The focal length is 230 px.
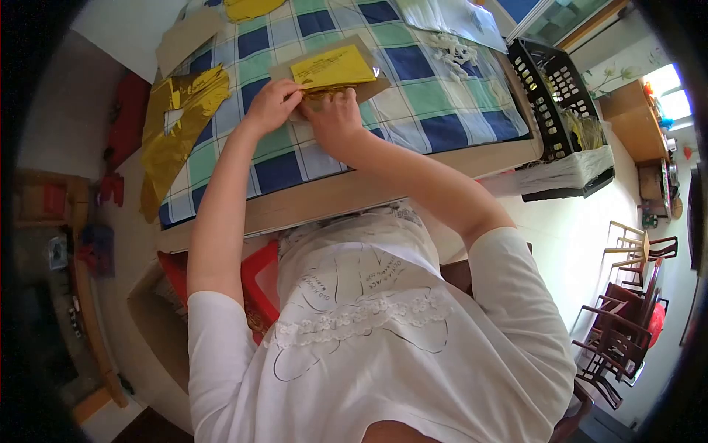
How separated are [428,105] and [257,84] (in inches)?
12.80

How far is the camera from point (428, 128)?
36.0 centimetres

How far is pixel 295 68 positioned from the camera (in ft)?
1.140

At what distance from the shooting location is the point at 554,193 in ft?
1.478

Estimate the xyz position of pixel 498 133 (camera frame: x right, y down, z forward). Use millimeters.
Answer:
(274, -170, 362)

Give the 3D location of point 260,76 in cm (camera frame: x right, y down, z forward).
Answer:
(-19.2, -27.8, 34.4)

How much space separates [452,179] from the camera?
25.0cm

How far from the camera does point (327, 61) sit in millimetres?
338

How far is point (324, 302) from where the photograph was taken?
0.892 feet

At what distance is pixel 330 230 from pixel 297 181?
14.6 centimetres

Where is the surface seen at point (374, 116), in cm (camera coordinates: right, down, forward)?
(2.6, -17.5, 35.7)

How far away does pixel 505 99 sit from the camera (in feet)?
1.260

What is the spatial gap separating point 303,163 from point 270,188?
0.068 m

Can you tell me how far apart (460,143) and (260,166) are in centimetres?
34.8

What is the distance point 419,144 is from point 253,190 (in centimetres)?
28.6

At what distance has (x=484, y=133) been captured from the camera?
0.354 metres

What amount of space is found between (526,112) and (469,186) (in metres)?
0.360

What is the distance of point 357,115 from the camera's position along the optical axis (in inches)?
11.50
